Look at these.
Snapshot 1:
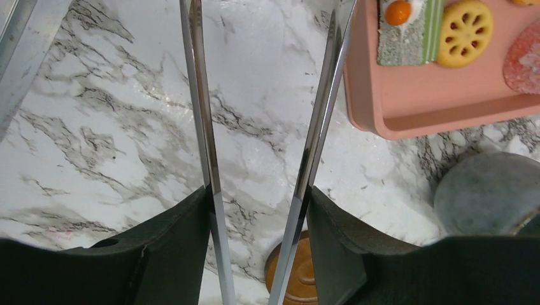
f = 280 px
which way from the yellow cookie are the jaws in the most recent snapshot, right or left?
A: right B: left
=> B
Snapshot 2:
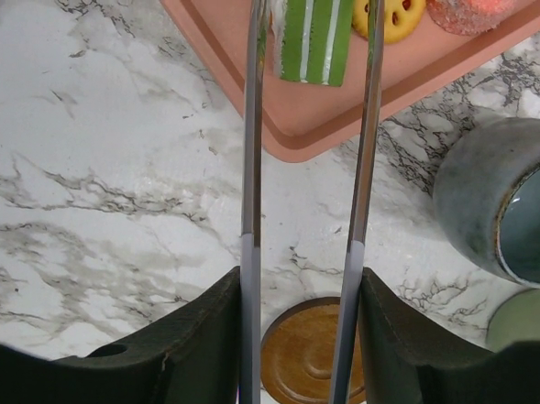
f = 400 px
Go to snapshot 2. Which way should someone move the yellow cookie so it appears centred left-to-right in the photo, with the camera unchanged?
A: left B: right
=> A
